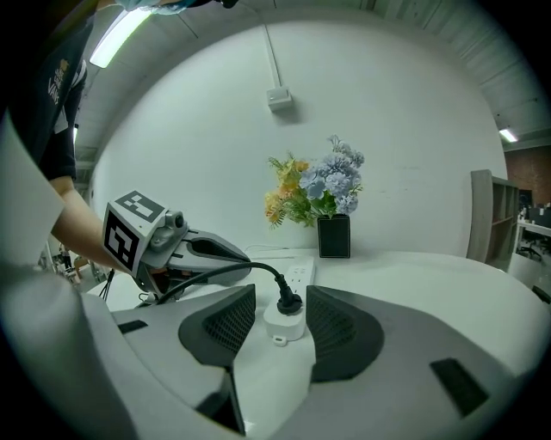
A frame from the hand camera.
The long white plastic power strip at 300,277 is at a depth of 241 millimeters.
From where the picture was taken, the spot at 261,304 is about 219 millimeters away.
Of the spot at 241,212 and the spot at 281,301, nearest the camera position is the spot at 281,301.
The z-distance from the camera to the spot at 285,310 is 152 millimeters.
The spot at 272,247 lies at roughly 519 millimeters from the camera.
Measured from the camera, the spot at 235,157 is 496 millimeters away.
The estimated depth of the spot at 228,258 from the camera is 174 millimeters.
